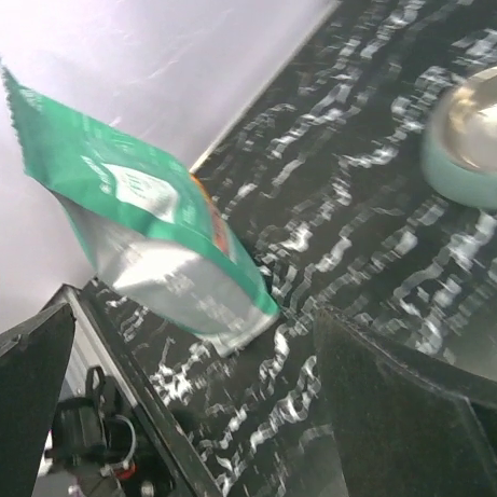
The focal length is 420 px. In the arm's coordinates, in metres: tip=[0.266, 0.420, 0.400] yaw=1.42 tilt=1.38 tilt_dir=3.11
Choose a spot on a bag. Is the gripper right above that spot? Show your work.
Bag: pixel (155, 238)
Going straight down, the gripper lands at: (388, 419)
Gap right in the picture: about -0.126 m
Gap up in the picture: about 0.136 m
Picture right, in the arm's axes = (cos(yaw), sin(yaw)) = (cos(1.42), sin(1.42)) = (0.150, 0.989)
Picture up, in the arm's axes = (-sin(yaw), cos(yaw)) = (-0.989, 0.150)
Move = gap right * picture right + gap up * picture up = -0.126 * (0.150, 0.989) + 0.136 * (-0.989, 0.150) = (-0.153, -0.104) m
New position = tip + move = (0.266, 0.420) + (-0.153, -0.104) = (0.113, 0.316) m
Length of the move = sqrt((-0.153)^2 + (-0.104)^2) = 0.185 m
Lined up (within 0.02 m)? 0.185 >= 0.02, so no
